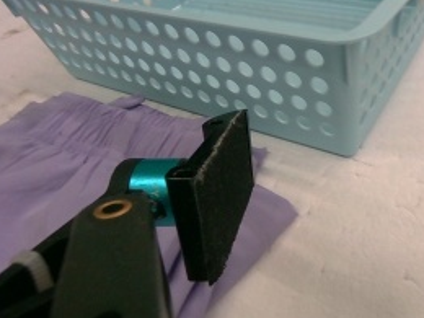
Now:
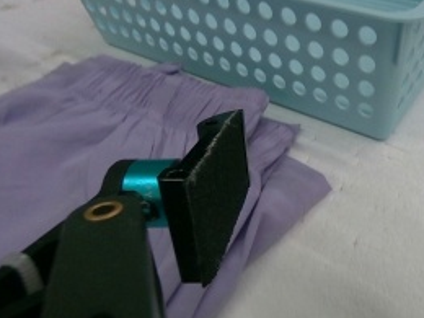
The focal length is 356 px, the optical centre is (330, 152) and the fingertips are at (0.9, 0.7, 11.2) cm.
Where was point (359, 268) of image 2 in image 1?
[326, 297]
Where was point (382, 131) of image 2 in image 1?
[348, 148]
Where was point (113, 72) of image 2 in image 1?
[72, 112]
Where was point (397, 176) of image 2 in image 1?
[365, 194]
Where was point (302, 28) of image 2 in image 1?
[251, 54]
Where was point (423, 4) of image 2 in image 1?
[368, 20]
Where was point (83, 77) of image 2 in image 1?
[43, 120]
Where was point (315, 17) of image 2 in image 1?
[261, 43]
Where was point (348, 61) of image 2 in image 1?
[301, 83]
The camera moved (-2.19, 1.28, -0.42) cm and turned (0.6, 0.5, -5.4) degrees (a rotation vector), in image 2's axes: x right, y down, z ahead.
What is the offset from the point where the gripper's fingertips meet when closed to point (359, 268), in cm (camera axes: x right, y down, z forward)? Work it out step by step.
Same point in image 1: (326, 297)
Lens distortion: small
Without the rotation = (326, 297) rotated by (-0.6, -0.5, 5.4) degrees = (309, 300)
Shift in x = 309 - 359 = -50 px
Pixels from centre = 309 - 330 = -21 px
Depth = (focal length × move right - pixels from centre × move ahead) / shift = (356 × (-2.19) - (-21) × (-0.42)) / (-50) = (-779.64 - 8.82) / (-50) = -788.46 / (-50) = 15.8 cm
Right of the camera = (x - centre x) × depth / focal length = (359 - 330) × 15.8 / 356 = 1.3 cm
Down from the camera = (y - centre y) × depth / focal length = (268 - 152) × 15.8 / 356 = 5.1 cm
From the fingertips = (right, down, depth) - fingertips = (1.3, 5.1, 15.8) - (0.9, 0.7, 11.2) = (0.4, 4.4, 4.6) cm
Between the fingers? no
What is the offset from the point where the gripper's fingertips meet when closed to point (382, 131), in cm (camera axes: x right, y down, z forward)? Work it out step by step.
Same point in image 1: (348, 148)
Lens distortion: small
Without the rotation = (348, 148) rotated by (-0.6, -0.5, 5.4) degrees = (345, 153)
Shift in x = 345 - 382 = -37 px
Pixels from centre = 345 - 330 = 15 px
Depth = (focal length × move right - pixels from centre × move ahead) / shift = (356 × (-2.19) - 15 × (-0.42)) / (-37) = (-779.64 - (-6.3)) / (-37) = -773.34 / (-37) = 20.9 cm
Right of the camera = (x - centre x) × depth / focal length = (382 - 330) × 20.9 / 356 = 3.1 cm
Down from the camera = (y - centre y) × depth / focal length = (131 - 152) × 20.9 / 356 = -1.2 cm
From the fingertips = (right, down, depth) - fingertips = (3.1, -1.2, 20.9) - (0.9, 0.7, 11.2) = (2.2, -1.9, 9.7) cm
Between the fingers? no
